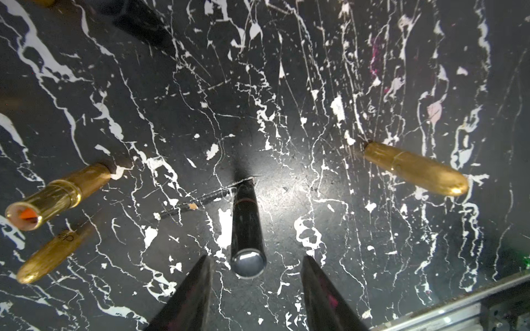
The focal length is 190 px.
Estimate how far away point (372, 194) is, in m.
0.186
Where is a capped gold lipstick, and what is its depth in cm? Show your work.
Pixel: (415, 169)
Opposite edges: (410, 182), (421, 156)
Apparent size = sqrt((421 - 410)^2 + (182 - 156)^2) = 28 px
Real size ≈ 1.8 cm
Distance from the camera = focal length * real size / apparent size = 190 * 1.8 / 28 = 12.2 cm
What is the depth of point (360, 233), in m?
0.200
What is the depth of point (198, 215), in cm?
17.3
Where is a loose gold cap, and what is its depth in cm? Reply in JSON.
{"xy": [52, 255], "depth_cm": 14.7}
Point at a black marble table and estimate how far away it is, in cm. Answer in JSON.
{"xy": [287, 100], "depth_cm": 15.1}
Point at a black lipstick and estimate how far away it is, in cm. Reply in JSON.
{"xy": [247, 226], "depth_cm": 11.3}
